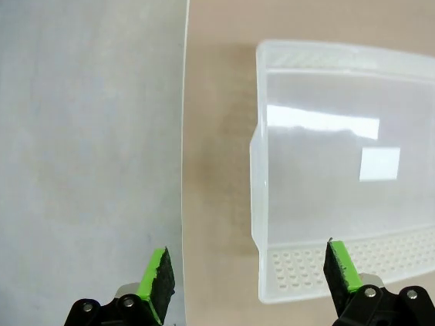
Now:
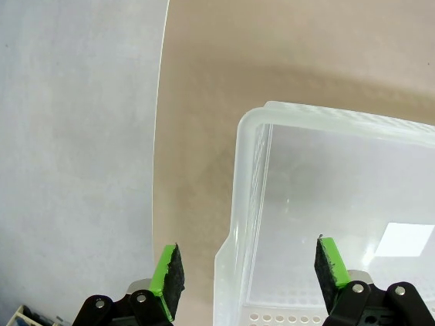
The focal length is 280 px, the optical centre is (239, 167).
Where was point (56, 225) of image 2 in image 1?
[48, 274]
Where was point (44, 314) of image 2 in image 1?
out of view
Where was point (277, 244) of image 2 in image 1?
[285, 180]
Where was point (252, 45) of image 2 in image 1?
[250, 34]
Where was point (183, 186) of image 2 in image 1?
[209, 139]
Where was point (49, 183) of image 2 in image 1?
[38, 231]
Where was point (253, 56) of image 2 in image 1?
[251, 41]
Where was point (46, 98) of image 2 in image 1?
[29, 145]
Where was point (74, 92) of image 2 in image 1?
[57, 137]
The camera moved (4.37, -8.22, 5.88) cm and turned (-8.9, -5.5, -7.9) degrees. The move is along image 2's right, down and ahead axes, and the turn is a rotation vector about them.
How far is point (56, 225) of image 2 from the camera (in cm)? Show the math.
Same point in image 1: (48, 274)
Lens distortion: too large to triangulate
Depth by eye ~ 140.3 cm
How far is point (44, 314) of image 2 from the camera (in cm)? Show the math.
Same point in image 1: out of view, so can't triangulate
Depth by eye ~ 194.2 cm
